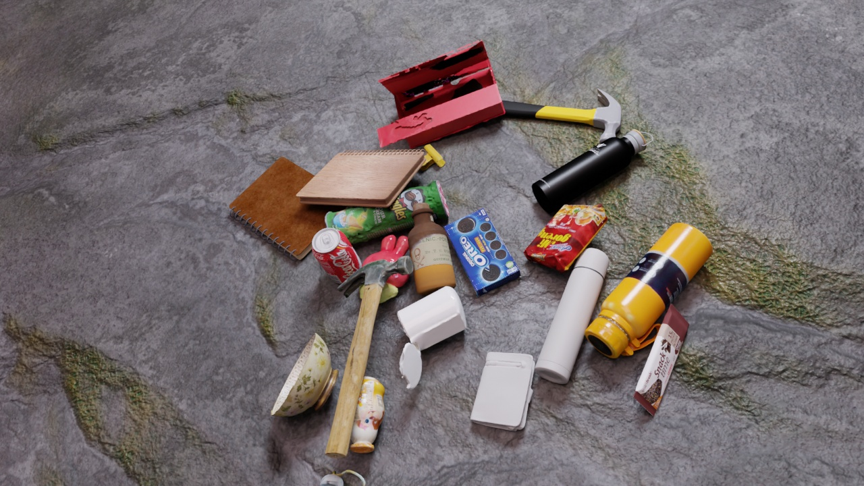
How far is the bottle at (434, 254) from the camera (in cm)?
106.2
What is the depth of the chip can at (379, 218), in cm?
114.2
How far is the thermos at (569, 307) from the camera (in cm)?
96.7
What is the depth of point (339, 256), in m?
1.066
